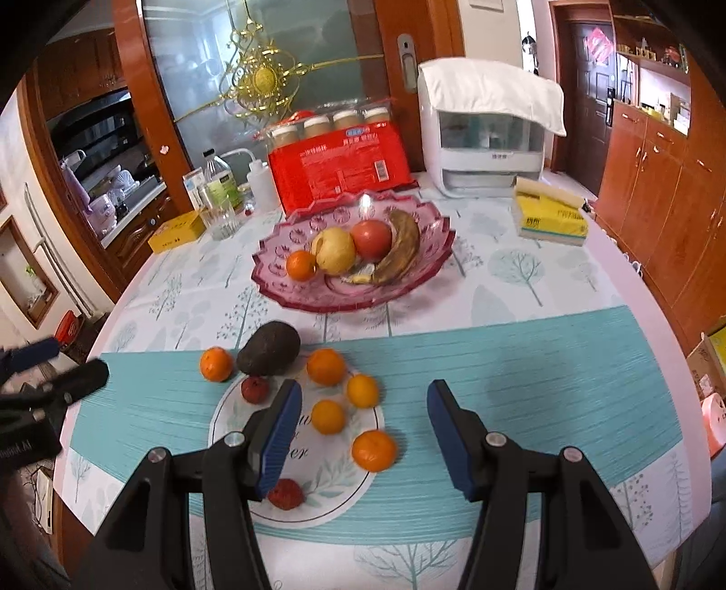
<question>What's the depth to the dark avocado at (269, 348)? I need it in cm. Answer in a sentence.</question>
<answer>The camera is separated from the dark avocado at (269, 348) by 28.1 centimeters.</answer>
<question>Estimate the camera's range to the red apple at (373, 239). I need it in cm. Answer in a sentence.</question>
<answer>From where the picture was taken, the red apple at (373, 239) is about 37.0 centimeters away.</answer>
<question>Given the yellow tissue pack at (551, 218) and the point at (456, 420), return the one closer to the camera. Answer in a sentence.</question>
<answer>Of the two, the yellow tissue pack at (551, 218) and the point at (456, 420), the one nearest the camera is the point at (456, 420).</answer>
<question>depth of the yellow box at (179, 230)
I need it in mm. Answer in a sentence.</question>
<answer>The yellow box at (179, 230) is at a depth of 583 millimeters.</answer>
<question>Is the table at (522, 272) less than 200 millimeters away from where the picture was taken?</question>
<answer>no</answer>
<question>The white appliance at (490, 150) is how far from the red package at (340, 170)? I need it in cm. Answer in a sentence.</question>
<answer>The real-world distance between the red package at (340, 170) and the white appliance at (490, 150) is approximately 30.0 centimeters.</answer>
